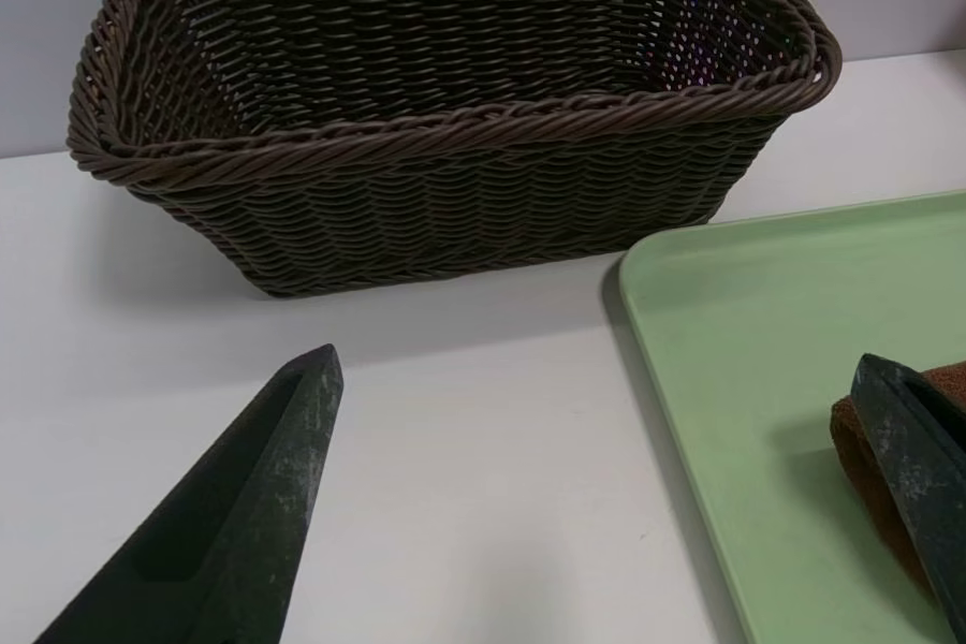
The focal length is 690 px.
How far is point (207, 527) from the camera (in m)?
0.078
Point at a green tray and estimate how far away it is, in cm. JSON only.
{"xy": [903, 280], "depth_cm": 32.9}
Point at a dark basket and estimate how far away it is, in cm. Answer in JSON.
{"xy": [388, 141], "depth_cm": 24.0}
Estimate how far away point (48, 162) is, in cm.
41.7
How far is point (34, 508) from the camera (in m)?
0.267
